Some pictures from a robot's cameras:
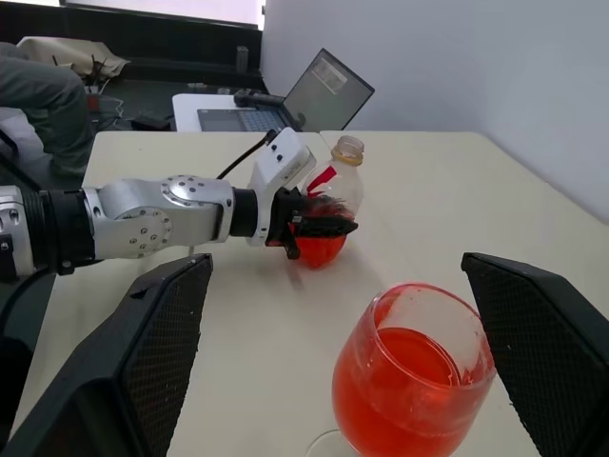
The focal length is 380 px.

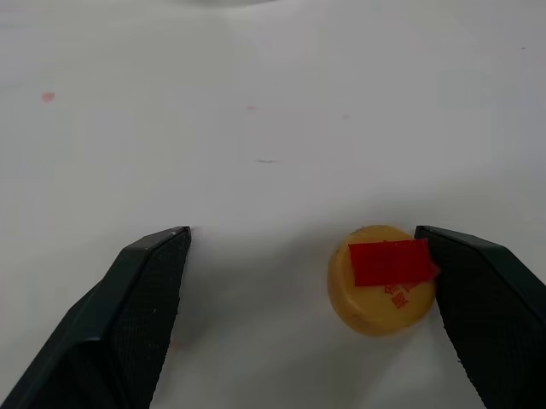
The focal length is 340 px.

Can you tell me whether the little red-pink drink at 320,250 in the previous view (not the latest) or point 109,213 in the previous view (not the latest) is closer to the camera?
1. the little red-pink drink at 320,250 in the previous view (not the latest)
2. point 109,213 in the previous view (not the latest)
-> 2
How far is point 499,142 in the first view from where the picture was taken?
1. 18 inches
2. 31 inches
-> 2
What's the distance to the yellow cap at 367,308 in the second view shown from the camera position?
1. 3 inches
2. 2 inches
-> 1
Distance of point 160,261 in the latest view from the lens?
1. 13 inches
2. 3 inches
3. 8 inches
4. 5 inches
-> 2
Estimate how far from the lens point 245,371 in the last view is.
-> 3 inches
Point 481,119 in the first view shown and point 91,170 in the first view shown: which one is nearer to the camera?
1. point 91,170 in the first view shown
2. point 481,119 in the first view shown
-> 1
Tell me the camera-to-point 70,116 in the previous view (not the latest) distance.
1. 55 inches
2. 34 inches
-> 1
